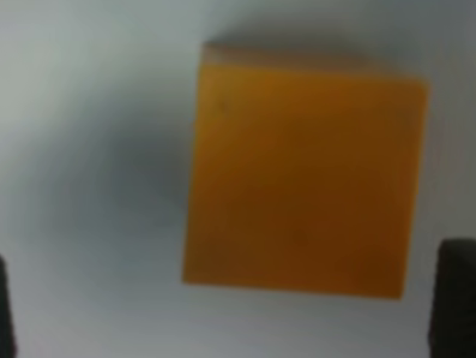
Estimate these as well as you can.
Give me the in-plane correction for aiming the gripper at the orange cube.
right by 1.6cm; up by 1.3cm

By how much should the gripper move forward to bring its tips level with the orange cube?
1.4cm

